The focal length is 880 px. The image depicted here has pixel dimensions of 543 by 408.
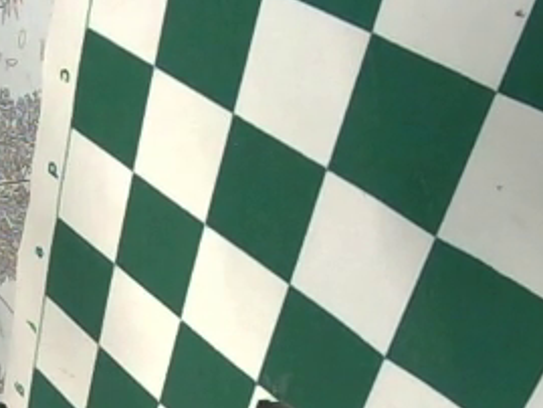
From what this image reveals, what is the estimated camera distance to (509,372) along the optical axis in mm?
214

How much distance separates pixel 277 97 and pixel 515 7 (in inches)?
2.77

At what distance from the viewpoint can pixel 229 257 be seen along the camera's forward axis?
10.76 inches

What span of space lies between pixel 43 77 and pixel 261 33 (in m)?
0.110

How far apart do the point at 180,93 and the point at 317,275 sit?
2.89 inches

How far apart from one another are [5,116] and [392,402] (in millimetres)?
200

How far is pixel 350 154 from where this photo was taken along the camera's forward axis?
0.237m

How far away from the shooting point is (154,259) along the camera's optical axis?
298 millimetres

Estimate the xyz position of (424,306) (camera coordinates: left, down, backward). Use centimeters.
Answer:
(-3.8, 2.6, -22.8)

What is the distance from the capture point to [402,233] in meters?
0.229

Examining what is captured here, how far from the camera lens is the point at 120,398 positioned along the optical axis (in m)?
0.324

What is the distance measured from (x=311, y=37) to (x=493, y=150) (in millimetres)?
59

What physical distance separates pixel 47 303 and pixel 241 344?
11.1cm

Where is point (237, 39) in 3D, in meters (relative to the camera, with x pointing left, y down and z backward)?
(0.011, -0.046, -0.258)

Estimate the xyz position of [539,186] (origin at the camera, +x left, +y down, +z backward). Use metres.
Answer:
(-0.057, -0.003, -0.204)

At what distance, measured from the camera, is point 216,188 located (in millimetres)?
271

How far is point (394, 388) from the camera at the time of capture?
9.32 inches

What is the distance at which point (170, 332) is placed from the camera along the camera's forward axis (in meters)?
0.297
